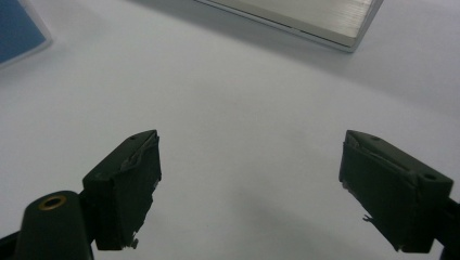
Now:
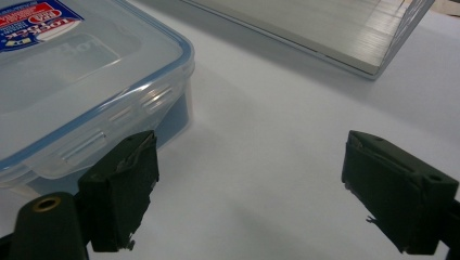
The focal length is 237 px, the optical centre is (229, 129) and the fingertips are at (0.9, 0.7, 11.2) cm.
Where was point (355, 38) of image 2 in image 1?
[330, 10]
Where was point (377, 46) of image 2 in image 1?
[353, 16]
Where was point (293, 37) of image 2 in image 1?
[266, 14]
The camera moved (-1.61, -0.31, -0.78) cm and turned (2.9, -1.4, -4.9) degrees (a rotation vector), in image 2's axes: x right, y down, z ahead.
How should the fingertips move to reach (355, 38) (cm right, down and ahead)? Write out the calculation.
In image 1: (330, 10)
Lens distortion: small
Corrected for the turn = (330, 10) rotated by (-2.9, 1.4, 4.9) degrees = (344, 33)
Disparity in x = 344 - 355 = -11 px
Pixels from centre = 344 - 229 = 115 px
Depth = (focal length * move right - pixels from centre * move ahead) / disparity = (237 * (-1.61) - 115 * (-0.78)) / (-11) = (-381.57 - (-89.7)) / (-11) = -291.87 / (-11) = 26.5 cm
Right of the camera: about 14.2 cm
Down from the camera: about -10.4 cm
Offset = (right, down, depth) - fingertips = (14.2, -10.4, 26.5) - (0.9, 0.7, 11.2) = (13.3, -11.1, 15.3) cm
If I closed now, would that point be between the fingertips? no
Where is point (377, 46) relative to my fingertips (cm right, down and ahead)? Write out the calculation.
In image 1: (353, 16)
Lens distortion: small
Corrected for the turn = (353, 16) rotated by (-2.9, 1.4, 4.9) degrees = (366, 40)
Disparity in x = 366 - 377 = -11 px
Pixels from centre = 366 - 229 = 137 px
Depth = (focal length * move right - pixels from centre * move ahead) / disparity = (237 * (-1.61) - 137 * (-0.78)) / (-11) = (-381.57 - (-106.86)) / (-11) = -274.71 / (-11) = 25.0 cm
Right of the camera: about 15.7 cm
Down from the camera: about -9.0 cm
Offset = (right, down, depth) - fingertips = (15.7, -9.0, 25.0) - (0.9, 0.7, 11.2) = (14.8, -9.7, 13.8) cm
If I closed now, would that point be between the fingertips? no
